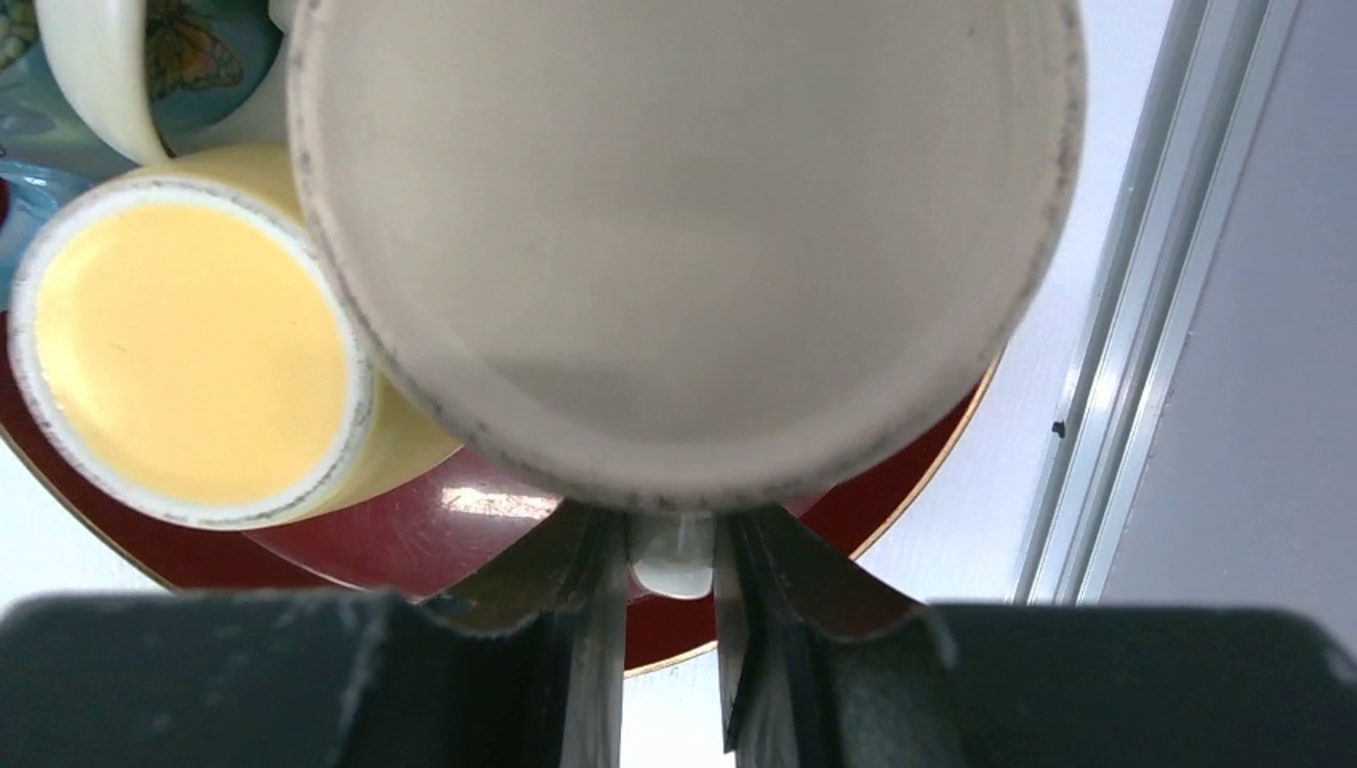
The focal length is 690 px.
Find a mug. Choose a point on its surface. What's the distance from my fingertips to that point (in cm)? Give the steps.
Where the fingertips would meet: at (673, 473), depth ≈ 14.9 cm
Mug: at (210, 396), depth ≈ 11.0 cm
Forward = object depth − fingertip depth = 11.0 − 14.9 = -3.9 cm
Right of the fingertips ≈ -7.4 cm
Down from the fingertips ≈ -1.7 cm
Straight-line distance = √(forward² + right² + down²) = √((-3.9)² + (-7.4)² + (-1.7)²) = 8.5 cm
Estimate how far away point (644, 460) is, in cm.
8.3
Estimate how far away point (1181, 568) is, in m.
0.26
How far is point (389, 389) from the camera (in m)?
0.11
